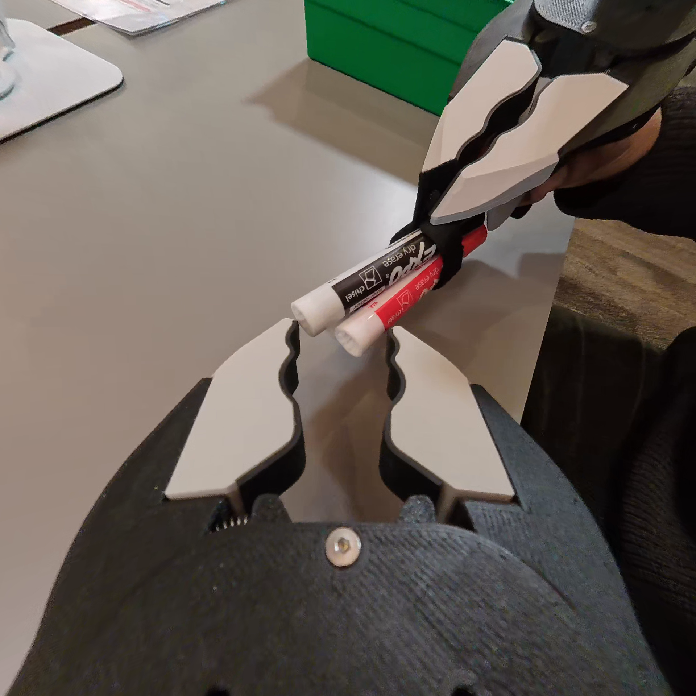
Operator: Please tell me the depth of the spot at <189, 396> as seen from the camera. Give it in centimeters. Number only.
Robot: 8.6
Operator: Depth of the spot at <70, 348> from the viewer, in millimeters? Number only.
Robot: 183
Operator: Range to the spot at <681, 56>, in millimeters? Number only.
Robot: 122
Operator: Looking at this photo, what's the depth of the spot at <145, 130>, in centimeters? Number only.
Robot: 27.5
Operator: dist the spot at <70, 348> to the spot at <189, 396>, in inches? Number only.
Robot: 6.3
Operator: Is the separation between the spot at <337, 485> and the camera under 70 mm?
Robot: no
